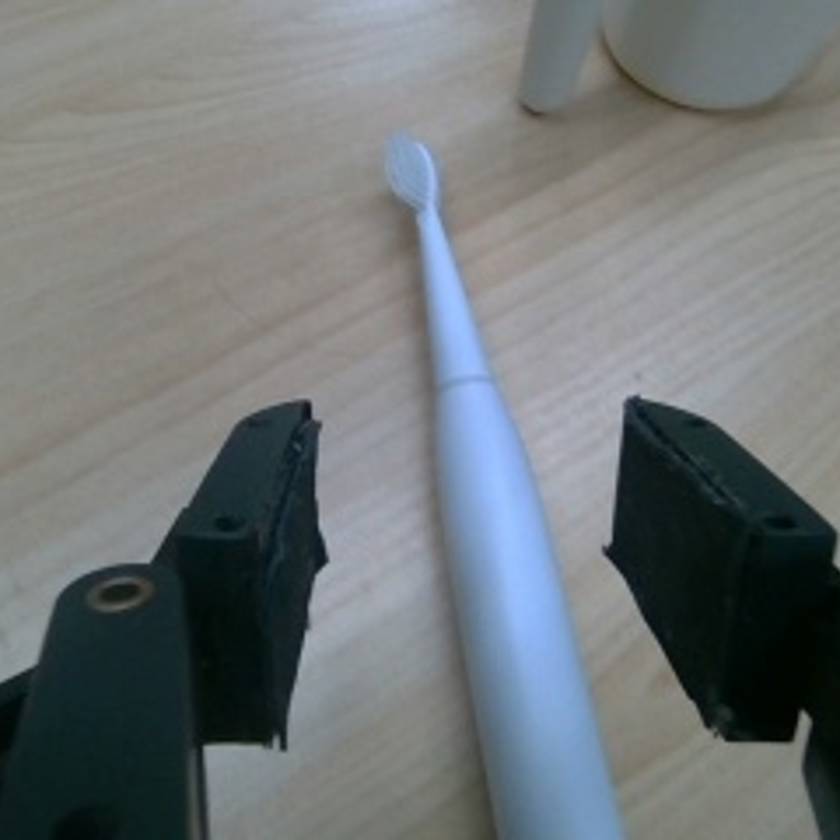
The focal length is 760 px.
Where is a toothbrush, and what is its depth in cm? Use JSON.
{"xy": [530, 691], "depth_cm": 15.6}
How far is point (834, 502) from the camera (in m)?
0.197
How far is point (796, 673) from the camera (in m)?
0.075
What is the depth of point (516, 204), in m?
0.231
